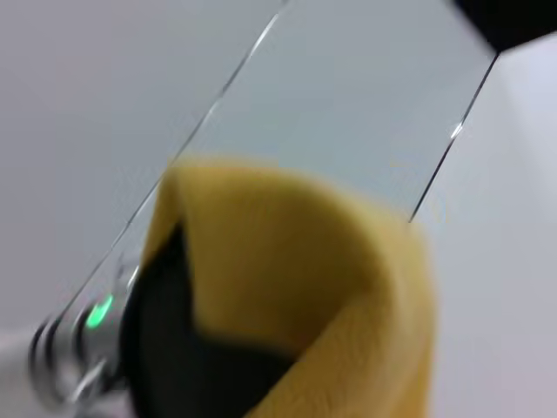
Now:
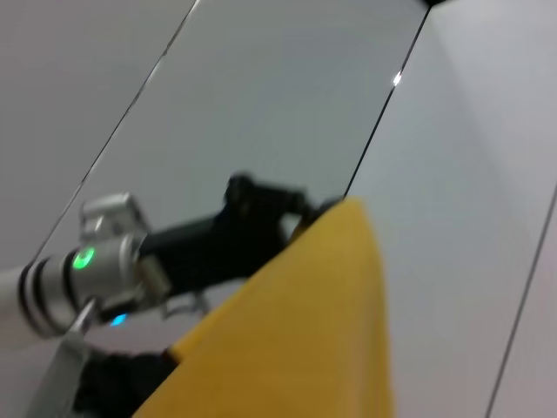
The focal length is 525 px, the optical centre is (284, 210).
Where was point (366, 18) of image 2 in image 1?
[428, 65]
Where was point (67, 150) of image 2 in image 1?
[115, 190]
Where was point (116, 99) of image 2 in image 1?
[167, 141]
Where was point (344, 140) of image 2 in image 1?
[400, 190]
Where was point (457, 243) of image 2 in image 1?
[527, 311]
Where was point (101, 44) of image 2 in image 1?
[157, 86]
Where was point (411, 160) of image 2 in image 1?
[473, 215]
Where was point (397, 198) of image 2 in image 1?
[457, 255]
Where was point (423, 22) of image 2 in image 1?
[489, 69]
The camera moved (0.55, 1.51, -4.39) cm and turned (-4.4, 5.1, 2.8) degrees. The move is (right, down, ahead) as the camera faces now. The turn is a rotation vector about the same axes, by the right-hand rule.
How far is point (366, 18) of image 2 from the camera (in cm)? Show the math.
Same point in image 1: (428, 65)
Lens distortion: small
Corrected for the turn = (428, 65) rotated by (4.4, -5.1, -2.8) degrees = (374, 18)
Parallax in x = 374 - 366 = 8 px, too small to triangulate
Depth by eye ≈ 102.4 cm
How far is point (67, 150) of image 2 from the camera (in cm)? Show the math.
Same point in image 1: (115, 190)
Lens distortion: small
Corrected for the turn = (115, 190) rotated by (4.4, -5.1, -2.8) degrees = (59, 158)
Parallax in x = 59 - 67 = -8 px, too small to triangulate
Depth by eye ≈ 74.4 cm
